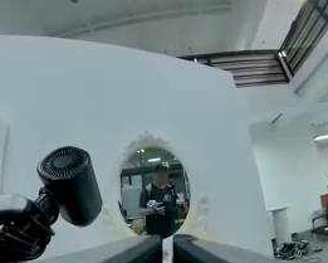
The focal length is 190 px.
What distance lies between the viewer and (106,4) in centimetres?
427.5

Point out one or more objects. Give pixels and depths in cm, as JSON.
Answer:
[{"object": "hair dryer", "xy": [69, 182], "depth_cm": 23.4}]

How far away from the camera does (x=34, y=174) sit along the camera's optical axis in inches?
48.06

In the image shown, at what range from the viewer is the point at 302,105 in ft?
9.774

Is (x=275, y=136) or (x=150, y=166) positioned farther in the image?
(x=275, y=136)

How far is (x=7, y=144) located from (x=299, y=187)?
16.840 feet

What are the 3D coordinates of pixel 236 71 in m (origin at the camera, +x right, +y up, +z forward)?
(1.351, 1.132, 3.318)

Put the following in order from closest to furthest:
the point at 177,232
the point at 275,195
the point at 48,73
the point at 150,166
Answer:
the point at 177,232 < the point at 150,166 < the point at 48,73 < the point at 275,195

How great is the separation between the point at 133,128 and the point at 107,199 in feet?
1.614

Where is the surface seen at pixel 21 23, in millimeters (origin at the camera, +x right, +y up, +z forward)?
(-3849, 2969, 4084)

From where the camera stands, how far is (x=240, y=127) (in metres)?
1.248

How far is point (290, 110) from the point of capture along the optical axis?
312.0 centimetres

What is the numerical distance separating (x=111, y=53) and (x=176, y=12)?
418.1 centimetres

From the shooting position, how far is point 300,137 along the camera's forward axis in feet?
13.365

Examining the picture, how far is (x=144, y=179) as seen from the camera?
117.6 centimetres

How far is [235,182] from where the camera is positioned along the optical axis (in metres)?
1.110

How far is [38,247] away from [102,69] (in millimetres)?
1505

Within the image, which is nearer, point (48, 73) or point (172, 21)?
point (48, 73)
